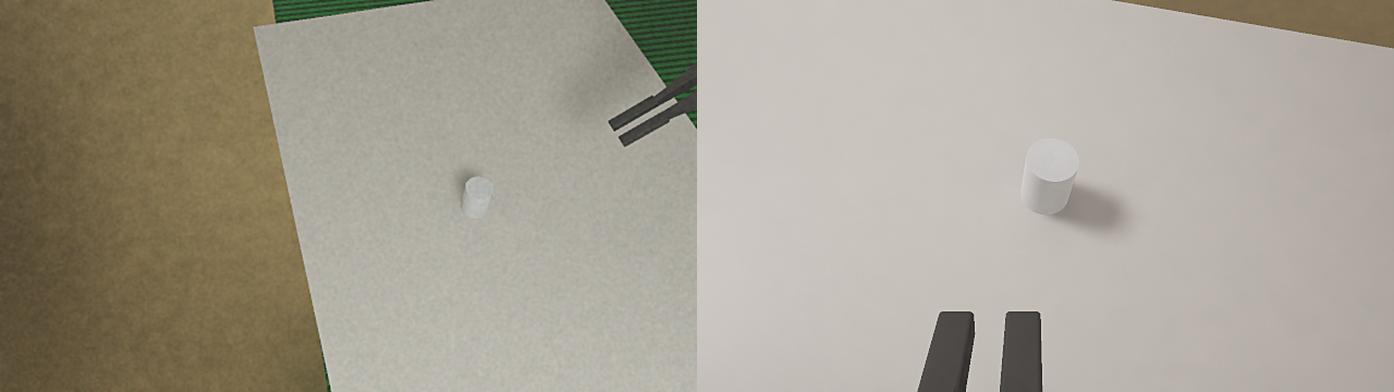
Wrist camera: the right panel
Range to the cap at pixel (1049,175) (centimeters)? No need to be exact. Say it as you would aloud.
Twenty-three centimetres.
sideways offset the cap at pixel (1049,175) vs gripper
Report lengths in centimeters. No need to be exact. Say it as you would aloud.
Right: two centimetres.
